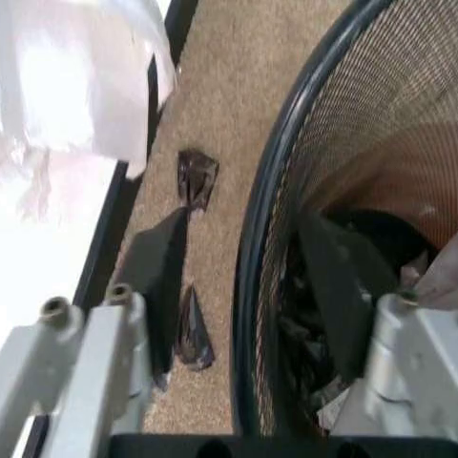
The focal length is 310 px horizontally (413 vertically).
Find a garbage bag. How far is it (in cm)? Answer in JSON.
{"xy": [197, 169], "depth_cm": 38.2}
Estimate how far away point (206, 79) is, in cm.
39.9
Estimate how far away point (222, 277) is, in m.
0.37
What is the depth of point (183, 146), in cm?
39.1
